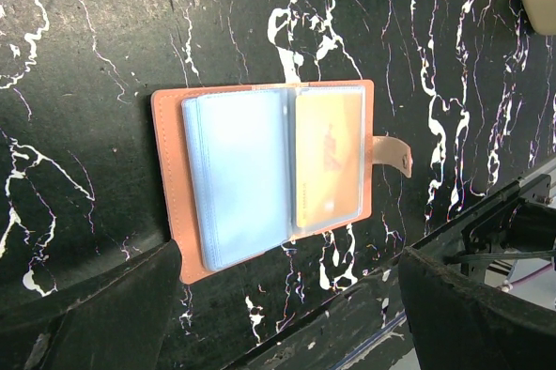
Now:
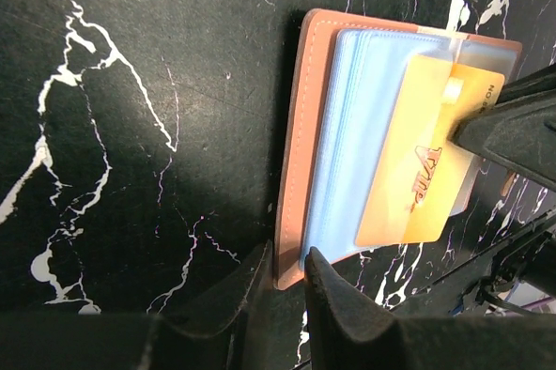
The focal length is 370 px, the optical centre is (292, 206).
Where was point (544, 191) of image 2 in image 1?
[494, 161]
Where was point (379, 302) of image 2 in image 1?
[326, 286]
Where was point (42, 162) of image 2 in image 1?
[15, 221]
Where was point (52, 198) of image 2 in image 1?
[25, 240]
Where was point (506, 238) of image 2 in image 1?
[469, 213]
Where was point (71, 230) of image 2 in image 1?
[41, 257]
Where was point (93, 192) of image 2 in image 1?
[49, 233]
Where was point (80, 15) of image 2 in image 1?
[16, 143]
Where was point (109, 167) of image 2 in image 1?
[54, 217]
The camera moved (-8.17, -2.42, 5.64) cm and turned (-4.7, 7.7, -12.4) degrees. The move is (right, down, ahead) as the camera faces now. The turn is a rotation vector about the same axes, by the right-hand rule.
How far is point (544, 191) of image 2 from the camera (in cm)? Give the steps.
Same point in image 1: (494, 161)
Lens distortion: small
Corrected for the turn = (494, 161) rotated by (4.7, -7.7, 12.4) degrees = (443, 171)
Shift in x = 443 - 544 = -101 px
Pixels from centre = 443 - 292 = 151 px
Depth = (focal length * move right - pixels from centre * move ahead) / shift = (370 * (-8.17) - 151 * 5.64) / (-101) = (-3022.9 - 851.64) / (-101) = -3874.54 / (-101) = 38.4 cm
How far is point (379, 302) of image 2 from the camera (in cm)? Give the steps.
Same point in image 1: (326, 286)
Lens distortion: small
Corrected for the turn = (326, 286) rotated by (4.7, -7.7, 12.4) degrees = (262, 255)
Shift in x = 262 - 379 = -117 px
Pixels from centre = 262 - 292 = -30 px
Depth = (focal length * move right - pixels from centre * move ahead) / shift = (370 * (-8.17) - (-30) * 5.64) / (-117) = (-3022.9 - (-169.2)) / (-117) = -2853.7 / (-117) = 24.4 cm
